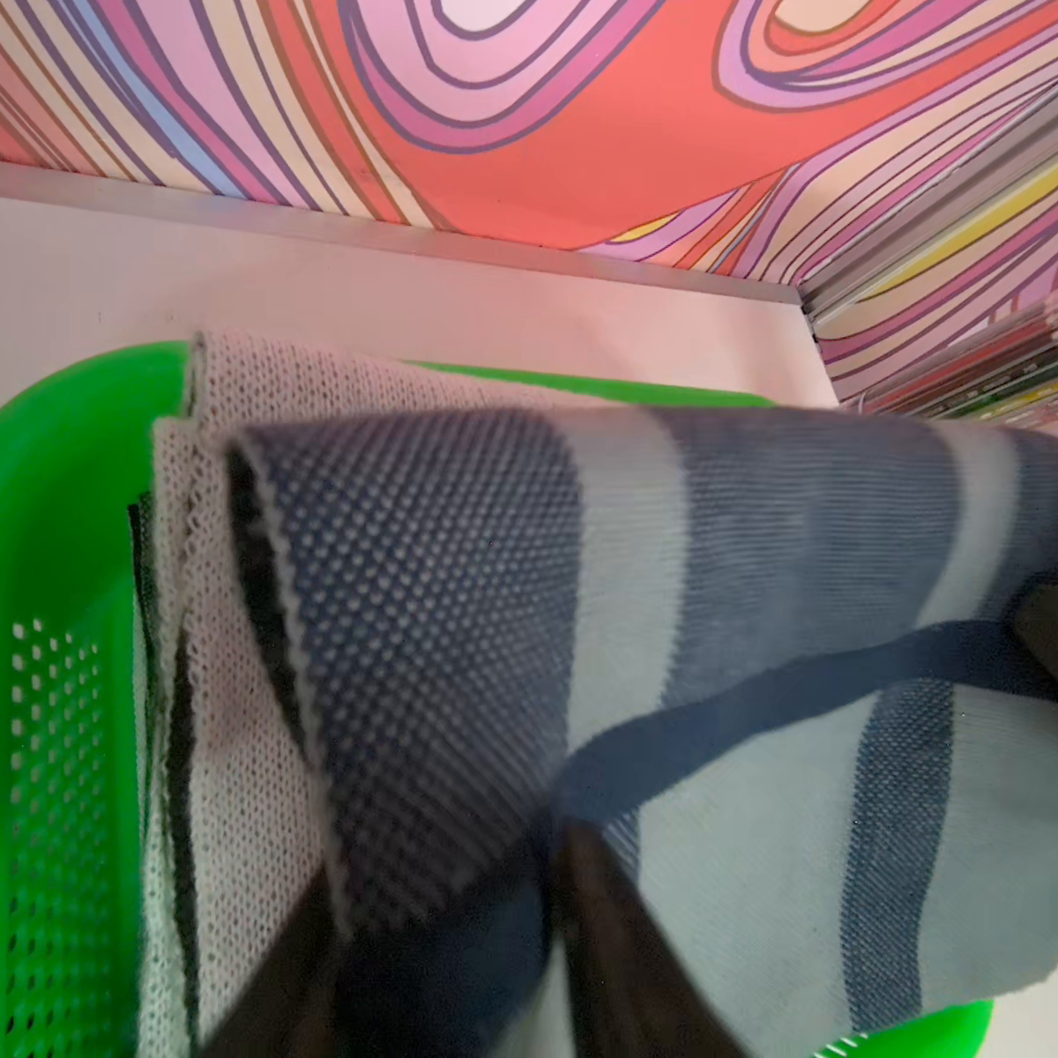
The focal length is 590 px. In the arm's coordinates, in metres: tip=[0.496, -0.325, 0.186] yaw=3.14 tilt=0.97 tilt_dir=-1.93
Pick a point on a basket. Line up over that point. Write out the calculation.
Basket: at (9, 935)
Where the gripper would land: (274, 822)
Error right in the picture ≈ -0.069 m
Error up in the picture ≈ -0.017 m
Picture right, in the arm's axes = (cos(yaw), sin(yaw)) = (cos(3.14), sin(3.14)) = (-1.000, 0.002)
Picture up, in the arm's axes = (-sin(yaw), cos(yaw)) = (-0.002, -1.000)
Move = error right × picture right + error up × picture up = -0.069 × (-1.000, 0.002) + (-0.017) × (-0.002, -1.000) = (0.069, 0.017) m
Target = tip + move = (0.496, -0.325) + (0.069, 0.017) = (0.565, -0.308) m
Distance to move = √(0.069² + 0.017²) = 0.071 m
Lined up before moving (within 0.02 m)? 0.071 ≥ 0.02, so no
